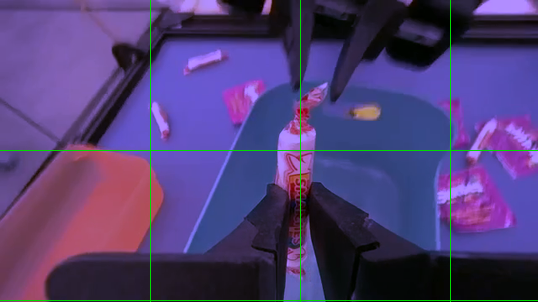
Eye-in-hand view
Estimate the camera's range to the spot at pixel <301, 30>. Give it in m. 0.179
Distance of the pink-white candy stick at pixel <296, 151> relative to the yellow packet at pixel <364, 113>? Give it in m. 0.219
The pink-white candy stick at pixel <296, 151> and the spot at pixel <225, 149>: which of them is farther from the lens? spot at pixel <225, 149>
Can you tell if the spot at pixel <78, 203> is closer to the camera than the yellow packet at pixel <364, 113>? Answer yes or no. No.
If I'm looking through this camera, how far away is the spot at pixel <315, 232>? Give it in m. 0.093
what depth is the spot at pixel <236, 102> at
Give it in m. 0.443
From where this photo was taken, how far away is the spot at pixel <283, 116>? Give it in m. 0.308
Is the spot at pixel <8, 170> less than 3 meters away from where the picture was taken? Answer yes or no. Yes.
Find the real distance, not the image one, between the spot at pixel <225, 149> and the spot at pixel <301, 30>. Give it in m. 0.243
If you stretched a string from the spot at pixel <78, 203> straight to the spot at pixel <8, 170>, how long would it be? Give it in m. 1.683
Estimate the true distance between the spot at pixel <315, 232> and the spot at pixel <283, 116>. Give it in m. 0.226
